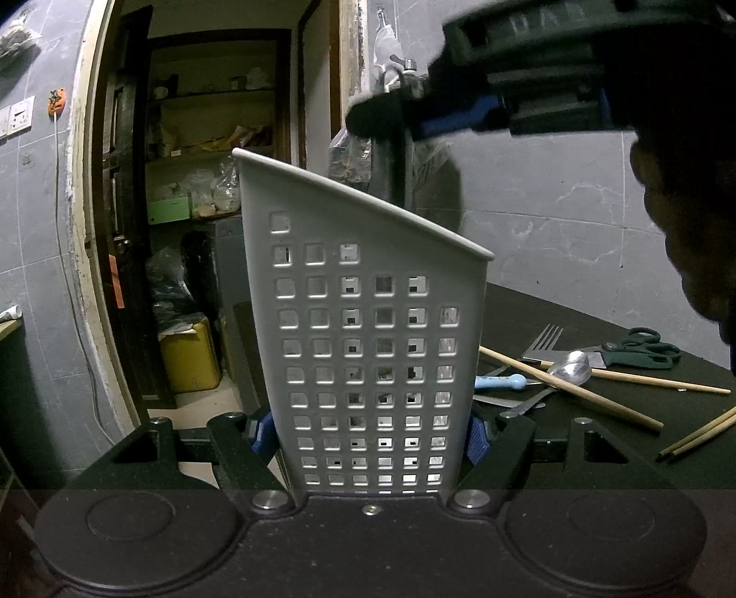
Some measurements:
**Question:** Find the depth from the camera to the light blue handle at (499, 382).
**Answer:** Maybe 28.1 centimeters.

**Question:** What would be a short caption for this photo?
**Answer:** Gripper at a white utensil holder beside scattered cutlery

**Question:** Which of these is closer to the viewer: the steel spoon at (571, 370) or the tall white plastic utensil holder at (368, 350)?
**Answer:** The tall white plastic utensil holder is closer.

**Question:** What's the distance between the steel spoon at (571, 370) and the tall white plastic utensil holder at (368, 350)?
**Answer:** I'd say 25.3 centimeters.

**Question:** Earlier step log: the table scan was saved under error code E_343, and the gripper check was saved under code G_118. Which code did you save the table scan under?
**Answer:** The table scan was saved under code E_343.

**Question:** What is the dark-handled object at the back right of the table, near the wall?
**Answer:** A pair of scissors

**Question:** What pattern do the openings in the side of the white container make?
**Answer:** The openings are small rounded squares arranged in a regular grid.

